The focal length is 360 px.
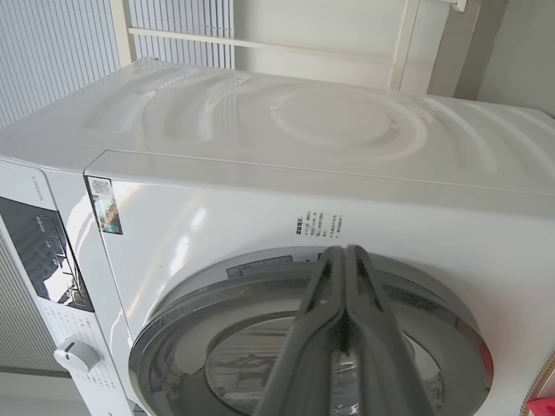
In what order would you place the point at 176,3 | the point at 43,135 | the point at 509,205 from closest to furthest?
the point at 509,205
the point at 43,135
the point at 176,3

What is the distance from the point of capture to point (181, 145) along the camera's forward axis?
1.361 ft

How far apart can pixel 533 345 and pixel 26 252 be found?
0.637 metres

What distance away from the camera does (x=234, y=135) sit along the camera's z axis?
441 mm

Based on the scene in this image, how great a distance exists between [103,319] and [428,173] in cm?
44.6

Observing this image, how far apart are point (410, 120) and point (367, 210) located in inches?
7.90

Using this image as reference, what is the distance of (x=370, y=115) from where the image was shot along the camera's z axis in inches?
19.28

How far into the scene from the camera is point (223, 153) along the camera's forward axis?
15.91 inches

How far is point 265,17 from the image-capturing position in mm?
1064

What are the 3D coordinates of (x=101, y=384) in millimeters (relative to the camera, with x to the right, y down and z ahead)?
(-257, 260, 573)

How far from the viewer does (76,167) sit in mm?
371

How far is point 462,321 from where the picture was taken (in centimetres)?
35.8

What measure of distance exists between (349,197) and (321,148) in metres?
0.085

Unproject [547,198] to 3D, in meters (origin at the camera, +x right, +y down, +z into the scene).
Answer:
(0.294, -0.010, 0.351)

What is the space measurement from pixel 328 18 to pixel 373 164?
86.5 cm

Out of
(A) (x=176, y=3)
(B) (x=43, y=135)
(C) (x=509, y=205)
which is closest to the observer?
(C) (x=509, y=205)

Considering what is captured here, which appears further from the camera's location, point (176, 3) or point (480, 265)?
point (176, 3)

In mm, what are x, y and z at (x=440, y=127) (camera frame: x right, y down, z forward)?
(226, -112, 470)

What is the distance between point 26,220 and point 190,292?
19.3 cm

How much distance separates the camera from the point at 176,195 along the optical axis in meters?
0.380

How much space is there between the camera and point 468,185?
36.5 cm

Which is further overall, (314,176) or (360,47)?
(360,47)

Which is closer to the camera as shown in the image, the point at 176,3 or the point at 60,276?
the point at 60,276
